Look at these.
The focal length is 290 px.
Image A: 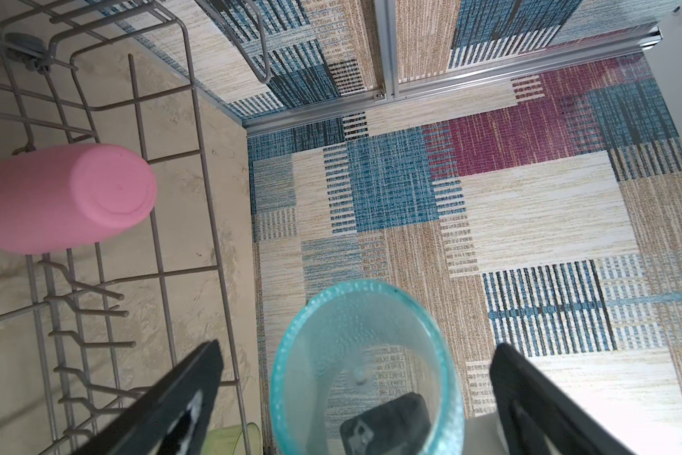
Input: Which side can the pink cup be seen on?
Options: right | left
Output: left
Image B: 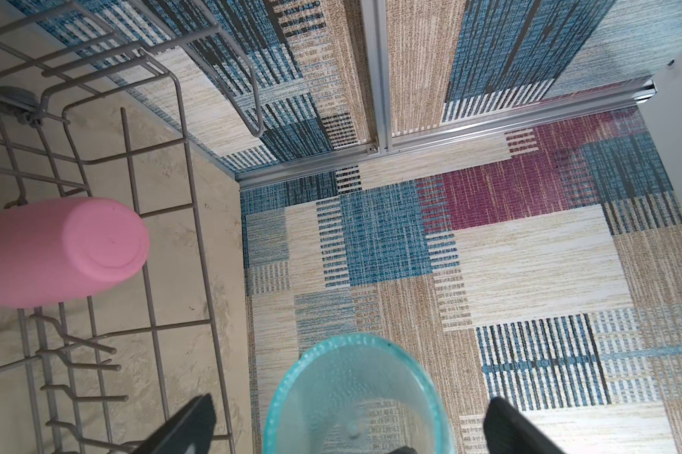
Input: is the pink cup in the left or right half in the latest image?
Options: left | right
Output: left
